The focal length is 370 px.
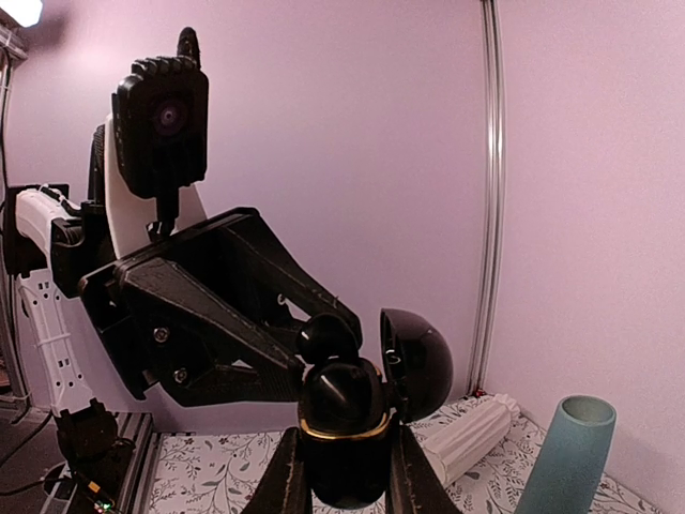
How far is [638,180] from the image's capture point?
0.423 metres

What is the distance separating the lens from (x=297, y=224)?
652 mm

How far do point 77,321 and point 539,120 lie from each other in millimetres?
984

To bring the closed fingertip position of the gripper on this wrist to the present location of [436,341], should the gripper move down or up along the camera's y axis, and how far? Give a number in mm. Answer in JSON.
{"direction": "up", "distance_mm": 29}

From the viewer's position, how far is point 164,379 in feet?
0.428

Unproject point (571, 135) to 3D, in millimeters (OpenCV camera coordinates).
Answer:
(410, -216, 547)

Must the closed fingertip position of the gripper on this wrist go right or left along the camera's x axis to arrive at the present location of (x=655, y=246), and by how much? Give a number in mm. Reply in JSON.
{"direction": "right", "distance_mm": 456}

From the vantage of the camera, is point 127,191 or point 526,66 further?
point 526,66

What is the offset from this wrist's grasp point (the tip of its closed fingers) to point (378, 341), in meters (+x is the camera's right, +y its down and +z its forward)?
(0.070, 0.122, 0.638)

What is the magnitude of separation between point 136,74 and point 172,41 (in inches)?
23.03

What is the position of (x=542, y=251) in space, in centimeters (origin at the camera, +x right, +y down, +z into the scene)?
(38.5, -0.8, 63.9)

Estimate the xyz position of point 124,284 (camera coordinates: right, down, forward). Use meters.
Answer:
(-0.080, 0.011, 0.117)

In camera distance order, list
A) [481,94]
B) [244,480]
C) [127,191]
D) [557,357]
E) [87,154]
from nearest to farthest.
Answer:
[127,191] < [244,480] < [87,154] < [557,357] < [481,94]

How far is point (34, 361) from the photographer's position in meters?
0.531

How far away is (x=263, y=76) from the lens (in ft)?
1.949

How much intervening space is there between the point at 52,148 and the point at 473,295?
0.915m

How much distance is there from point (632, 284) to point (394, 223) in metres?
0.447

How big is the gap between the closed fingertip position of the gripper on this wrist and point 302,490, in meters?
0.031

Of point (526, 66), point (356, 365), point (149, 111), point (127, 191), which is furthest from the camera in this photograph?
point (526, 66)

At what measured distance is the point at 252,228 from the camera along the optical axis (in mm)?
160

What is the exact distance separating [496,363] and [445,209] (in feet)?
1.217

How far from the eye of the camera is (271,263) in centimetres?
14.6

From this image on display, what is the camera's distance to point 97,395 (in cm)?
59.3

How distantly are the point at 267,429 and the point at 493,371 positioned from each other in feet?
1.710

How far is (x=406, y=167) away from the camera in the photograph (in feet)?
2.277

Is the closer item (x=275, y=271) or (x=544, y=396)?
(x=275, y=271)

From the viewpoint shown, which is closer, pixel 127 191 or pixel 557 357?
pixel 127 191
